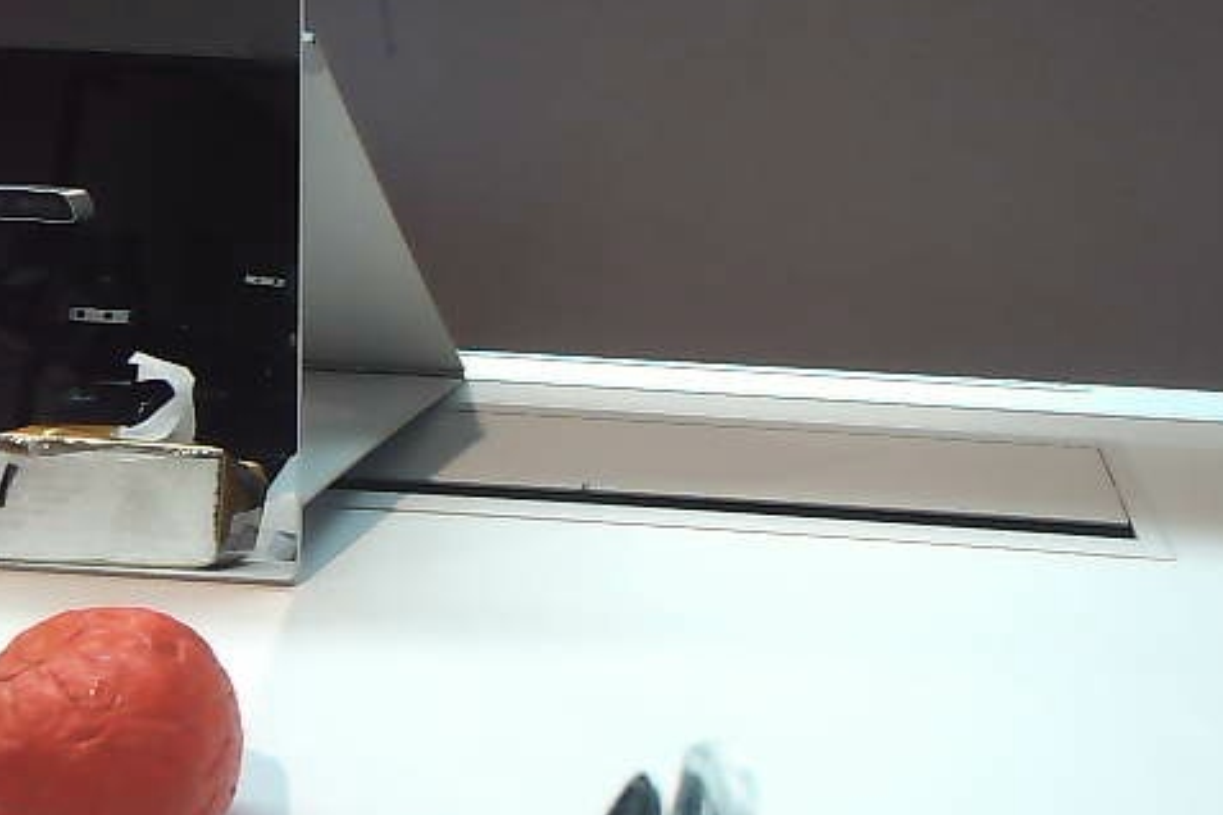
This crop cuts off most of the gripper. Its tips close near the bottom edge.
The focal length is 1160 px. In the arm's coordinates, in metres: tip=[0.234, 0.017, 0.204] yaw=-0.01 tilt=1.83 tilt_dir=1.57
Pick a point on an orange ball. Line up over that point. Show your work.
Orange ball: pixel (96, 736)
Spot straight below the gripper: below the picture
Gap right in the picture ≈ -0.158 m
Gap up in the picture ≈ 0.160 m
Picture right, in the arm's axes = (cos(yaw), sin(yaw)) = (cos(-0.01), sin(-0.01)) = (1.000, -0.010)
Picture up, in the arm's axes = (-sin(yaw), cos(yaw)) = (0.010, 1.000)
Move = gap right × picture right + gap up × picture up = -0.158 × (1.000, -0.010) + 0.160 × (0.010, 1.000) = (-0.156, 0.162) m
Target = tip + move = (0.234, 0.017) + (-0.156, 0.162) = (0.078, 0.179) m
Distance to move = √((-0.156)² + 0.162²) = 0.225 m
Lined up to begin with (within 0.02 m)? 0.225 ≥ 0.02, so no
